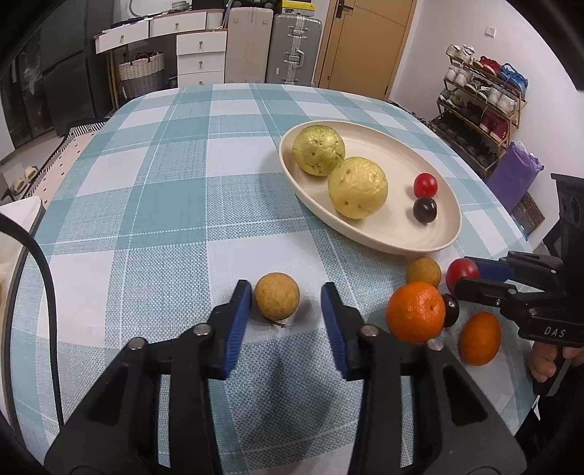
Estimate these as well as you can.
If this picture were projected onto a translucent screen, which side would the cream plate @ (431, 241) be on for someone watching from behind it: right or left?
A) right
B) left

B

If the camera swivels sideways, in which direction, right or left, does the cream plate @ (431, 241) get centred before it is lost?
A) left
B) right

B

